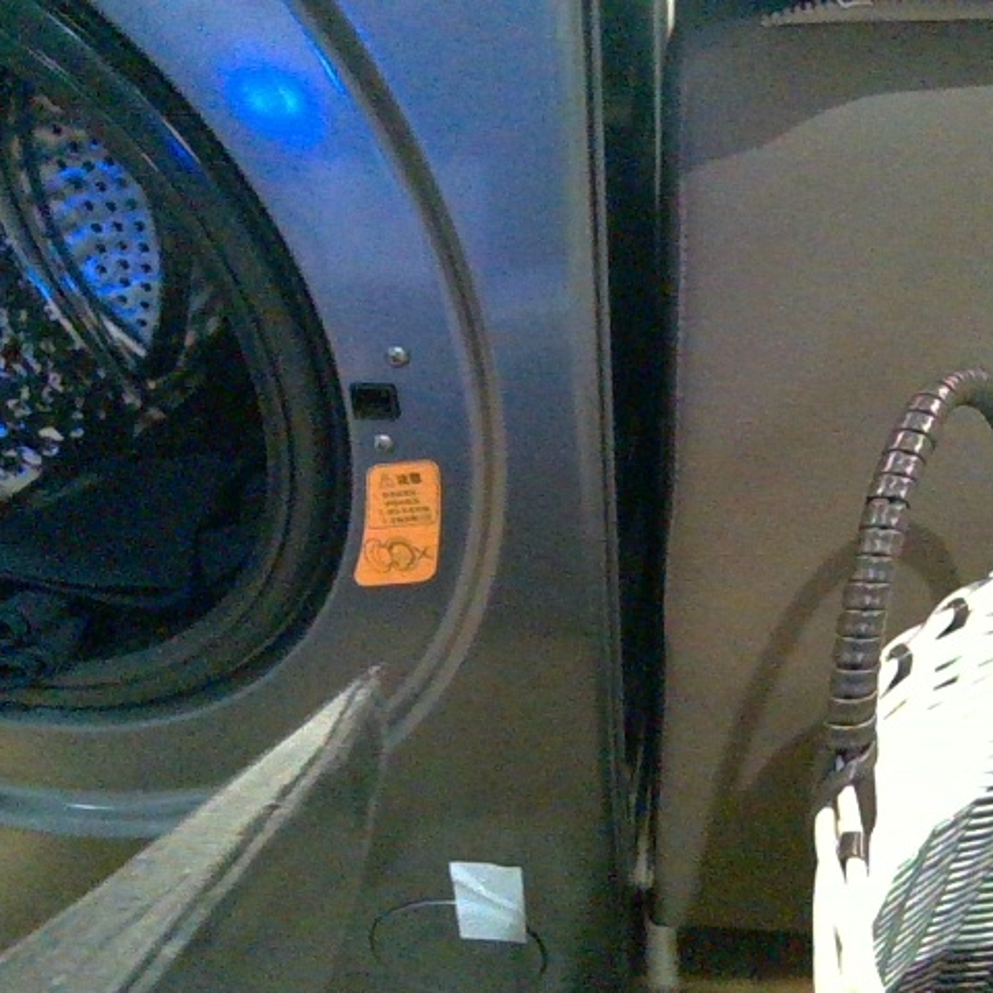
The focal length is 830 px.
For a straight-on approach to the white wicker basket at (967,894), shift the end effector 6.5 in to the right and 11.9 in down.
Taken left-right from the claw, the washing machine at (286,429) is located 5.9 in to the left.
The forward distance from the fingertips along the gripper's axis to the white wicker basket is 7.1 in.
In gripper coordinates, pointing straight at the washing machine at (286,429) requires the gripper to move down.
